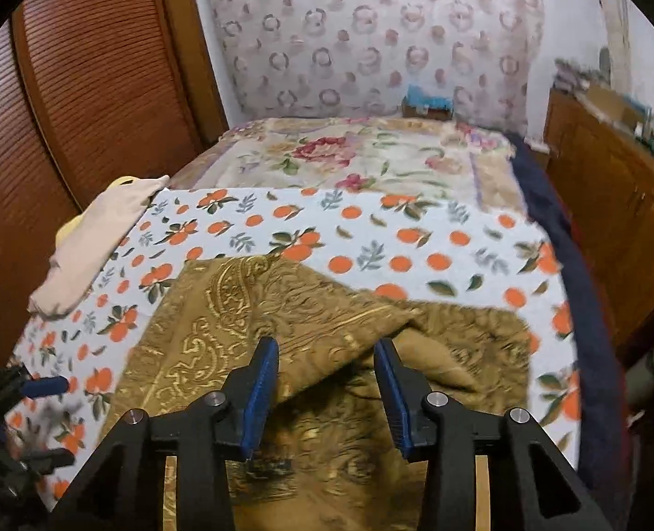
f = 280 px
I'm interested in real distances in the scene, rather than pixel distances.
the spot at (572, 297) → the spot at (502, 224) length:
43.8 cm
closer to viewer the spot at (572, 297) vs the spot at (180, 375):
The spot at (180, 375)
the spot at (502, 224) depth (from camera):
23.6 cm
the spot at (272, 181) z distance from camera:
88.6 cm
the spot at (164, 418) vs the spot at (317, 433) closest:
The spot at (164, 418)
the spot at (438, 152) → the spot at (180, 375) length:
104.3 cm
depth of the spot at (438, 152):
92.9 cm
